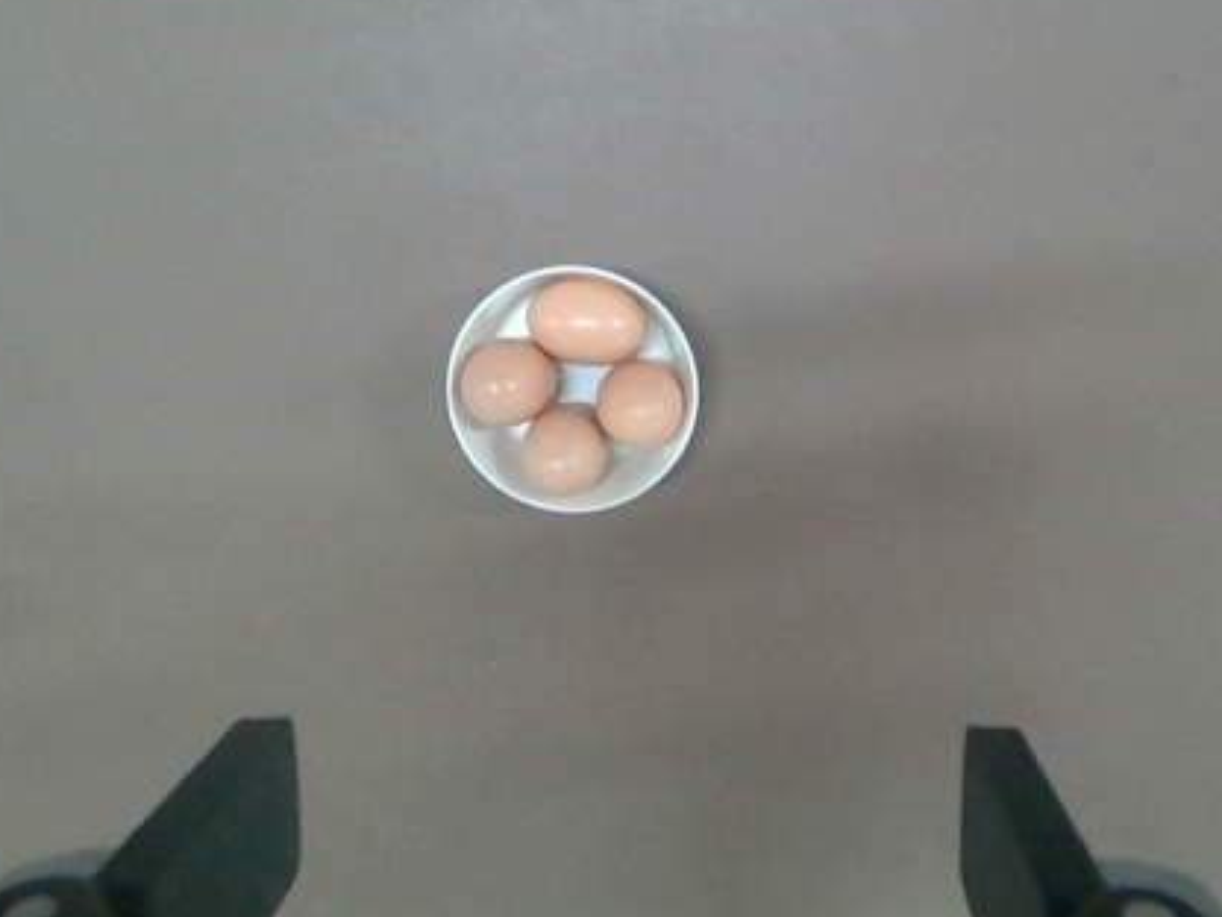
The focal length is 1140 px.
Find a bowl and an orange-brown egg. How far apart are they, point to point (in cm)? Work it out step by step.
Bowl: at (494, 451), depth: about 55.3 cm
Orange-brown egg: at (638, 398), depth: about 54.1 cm
Offset across the image: about 7.6 cm
Depth offset = 55.3 - 54.1 = 1.2 cm
Distance = sqrt(offset across the image^2 + depth offset^2) = sqrt(7.6^2 + 1.2^2) = 7.7 cm
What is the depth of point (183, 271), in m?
0.571
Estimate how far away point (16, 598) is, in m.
0.597
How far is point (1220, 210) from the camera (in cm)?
57.3
